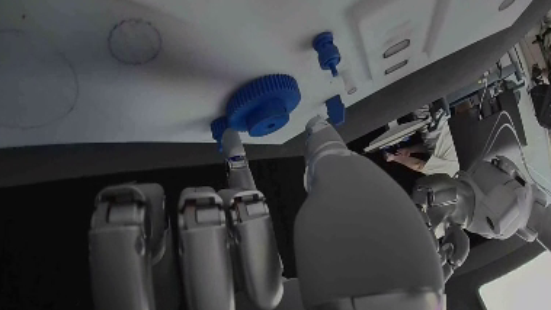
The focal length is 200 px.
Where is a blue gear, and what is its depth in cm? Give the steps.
Location: (262, 106)
Endpoints: (229, 123), (298, 88)
Size in pixels = √((298 - 229)² + (123 - 88)²) = 77 px
Actual size ≈ 5.4 cm
Distance = focal length · actual size / size in pixels = 200 · 5.4 / 77 = 14.0 cm
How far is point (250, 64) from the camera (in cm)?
11.0
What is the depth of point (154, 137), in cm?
13.7
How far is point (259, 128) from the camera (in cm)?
14.8
